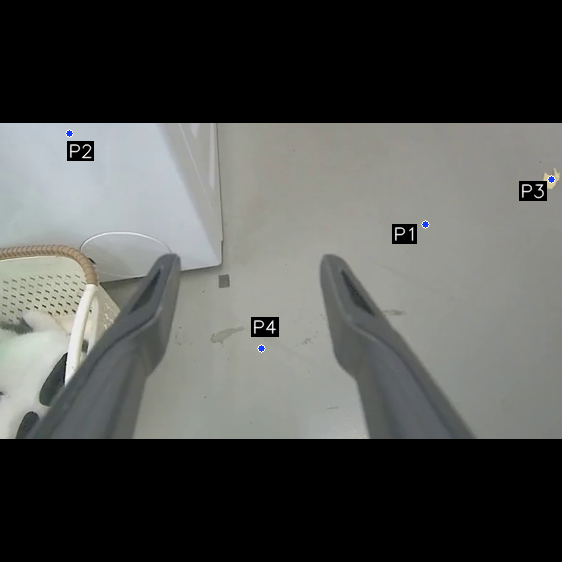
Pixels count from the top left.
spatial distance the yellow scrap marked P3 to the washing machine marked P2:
0.656 m
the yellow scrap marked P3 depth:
0.558 m
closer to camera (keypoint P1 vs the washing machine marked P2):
the washing machine marked P2
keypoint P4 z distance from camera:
0.471 m
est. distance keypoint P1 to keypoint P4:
0.300 m
